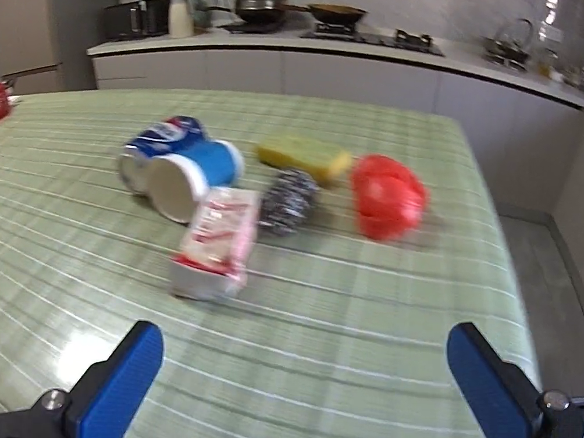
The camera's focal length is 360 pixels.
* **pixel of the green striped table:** (252, 387)
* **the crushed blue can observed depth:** 35.3 cm
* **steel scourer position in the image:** (290, 200)
